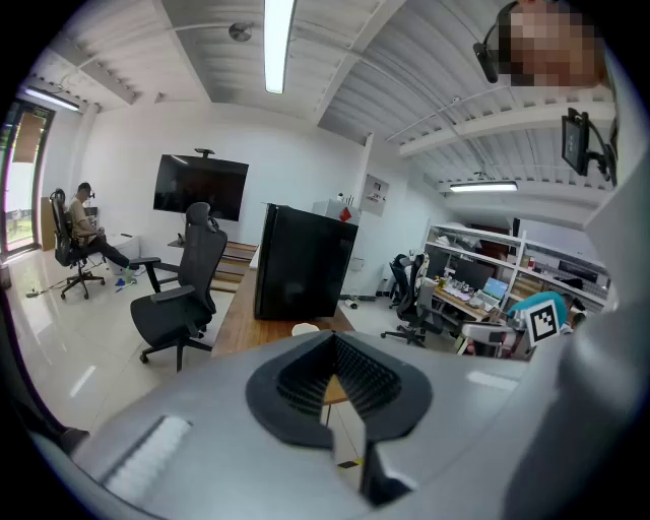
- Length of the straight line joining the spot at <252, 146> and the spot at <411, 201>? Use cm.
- 300.6 cm.
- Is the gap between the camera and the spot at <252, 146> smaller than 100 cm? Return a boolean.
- False
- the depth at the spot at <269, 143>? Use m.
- 1.828 m.
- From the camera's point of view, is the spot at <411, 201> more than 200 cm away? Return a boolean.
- True
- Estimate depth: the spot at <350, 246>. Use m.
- 0.660 m.
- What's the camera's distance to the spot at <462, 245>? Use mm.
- 3087 mm.
